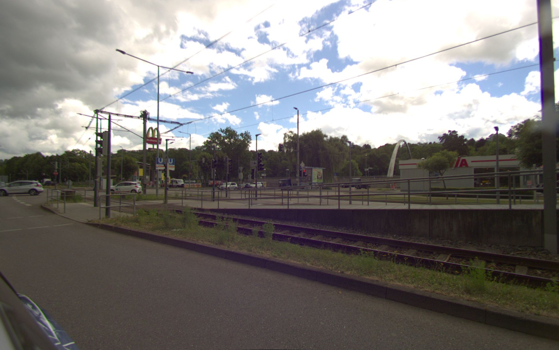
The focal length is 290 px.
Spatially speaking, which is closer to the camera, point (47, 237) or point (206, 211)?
point (47, 237)

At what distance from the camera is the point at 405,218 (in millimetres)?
8706

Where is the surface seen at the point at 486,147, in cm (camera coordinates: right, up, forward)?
(4968, 600, 6838)

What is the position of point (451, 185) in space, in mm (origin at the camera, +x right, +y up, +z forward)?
(21823, -1398, 35916)

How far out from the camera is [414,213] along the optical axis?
853cm

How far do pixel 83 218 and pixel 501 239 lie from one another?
14.5 metres

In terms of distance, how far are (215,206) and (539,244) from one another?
601 inches

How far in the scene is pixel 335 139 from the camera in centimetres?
7336

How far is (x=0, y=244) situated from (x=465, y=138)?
8819 cm

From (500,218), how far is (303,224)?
602cm

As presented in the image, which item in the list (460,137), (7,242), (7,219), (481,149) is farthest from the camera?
(460,137)

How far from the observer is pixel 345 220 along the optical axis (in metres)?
10.0

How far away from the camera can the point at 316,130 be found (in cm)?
7079

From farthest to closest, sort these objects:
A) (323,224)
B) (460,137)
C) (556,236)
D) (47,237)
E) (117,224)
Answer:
(460,137) → (323,224) → (117,224) → (47,237) → (556,236)

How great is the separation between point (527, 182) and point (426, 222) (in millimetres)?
38041

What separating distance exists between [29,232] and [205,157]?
62.4 m

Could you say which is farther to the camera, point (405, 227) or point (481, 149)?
point (481, 149)

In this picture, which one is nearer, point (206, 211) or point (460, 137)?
point (206, 211)

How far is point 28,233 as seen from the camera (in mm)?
8779

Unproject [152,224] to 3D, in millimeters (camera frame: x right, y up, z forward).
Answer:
(-4080, -1617, 9666)

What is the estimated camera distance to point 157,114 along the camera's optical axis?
2457 centimetres

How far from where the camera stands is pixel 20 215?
14.2 metres

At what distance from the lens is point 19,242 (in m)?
7.40
